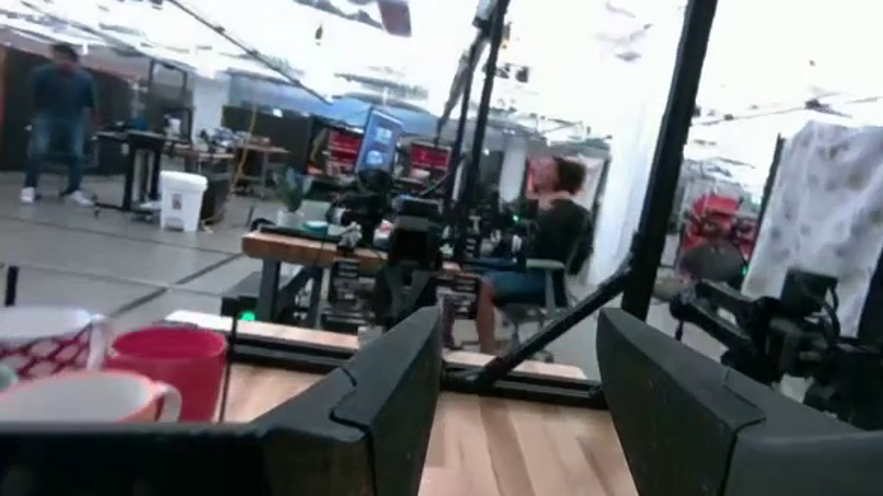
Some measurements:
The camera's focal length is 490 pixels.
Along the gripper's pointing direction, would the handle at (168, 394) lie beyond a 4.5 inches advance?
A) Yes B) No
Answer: A
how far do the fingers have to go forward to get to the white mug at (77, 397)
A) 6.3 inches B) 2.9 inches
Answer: A
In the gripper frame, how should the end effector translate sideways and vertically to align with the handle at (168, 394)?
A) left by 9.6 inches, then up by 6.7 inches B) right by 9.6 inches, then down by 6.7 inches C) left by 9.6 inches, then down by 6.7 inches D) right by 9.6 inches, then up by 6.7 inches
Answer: C
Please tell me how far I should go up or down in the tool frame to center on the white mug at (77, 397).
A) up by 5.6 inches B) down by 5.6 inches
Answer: B
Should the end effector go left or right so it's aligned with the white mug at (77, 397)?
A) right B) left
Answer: B
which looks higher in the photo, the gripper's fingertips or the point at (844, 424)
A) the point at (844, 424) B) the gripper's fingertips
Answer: B
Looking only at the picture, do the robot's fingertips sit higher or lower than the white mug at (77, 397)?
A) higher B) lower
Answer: A
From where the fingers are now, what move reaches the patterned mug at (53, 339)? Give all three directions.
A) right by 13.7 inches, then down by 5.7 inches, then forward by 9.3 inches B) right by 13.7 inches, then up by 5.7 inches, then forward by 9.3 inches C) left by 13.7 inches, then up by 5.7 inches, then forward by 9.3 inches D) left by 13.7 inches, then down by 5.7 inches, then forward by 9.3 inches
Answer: D
